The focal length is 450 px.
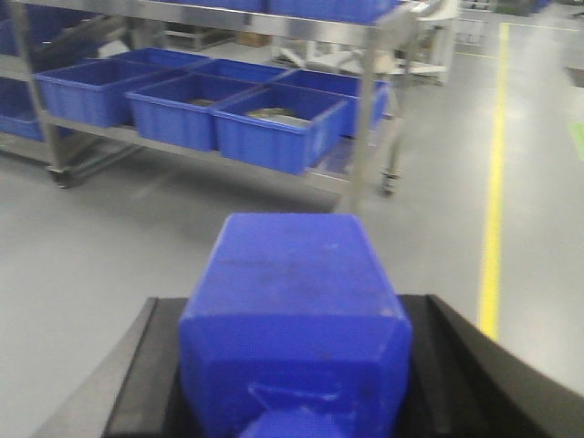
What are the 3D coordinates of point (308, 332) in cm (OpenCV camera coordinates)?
(0.3, 2.3, 7.9)

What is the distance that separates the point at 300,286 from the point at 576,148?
128.38 inches

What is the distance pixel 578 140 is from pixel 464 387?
3393 mm

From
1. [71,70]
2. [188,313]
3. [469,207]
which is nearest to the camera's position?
[188,313]

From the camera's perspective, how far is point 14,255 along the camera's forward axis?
1.731m

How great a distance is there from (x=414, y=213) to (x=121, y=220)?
4.272ft

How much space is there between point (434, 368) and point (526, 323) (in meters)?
1.627

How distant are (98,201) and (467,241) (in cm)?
164.9

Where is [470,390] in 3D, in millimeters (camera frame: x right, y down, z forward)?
(33, 34, 84)

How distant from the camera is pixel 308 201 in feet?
7.055

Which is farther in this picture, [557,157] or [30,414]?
[557,157]

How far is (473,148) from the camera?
2.766 m

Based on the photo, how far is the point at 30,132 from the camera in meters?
2.194

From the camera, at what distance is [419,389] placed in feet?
0.281

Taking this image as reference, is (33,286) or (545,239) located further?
(545,239)

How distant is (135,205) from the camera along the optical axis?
2.080m

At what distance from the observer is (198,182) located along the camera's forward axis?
7.507 ft

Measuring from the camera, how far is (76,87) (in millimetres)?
1769

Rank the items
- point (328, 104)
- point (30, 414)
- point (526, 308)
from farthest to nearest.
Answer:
point (328, 104), point (526, 308), point (30, 414)

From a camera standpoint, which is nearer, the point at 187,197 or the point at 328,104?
the point at 328,104

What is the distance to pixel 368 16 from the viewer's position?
1.329m

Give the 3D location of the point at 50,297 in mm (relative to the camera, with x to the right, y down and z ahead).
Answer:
(-810, 316, 1540)

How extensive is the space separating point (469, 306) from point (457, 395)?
1.611 m
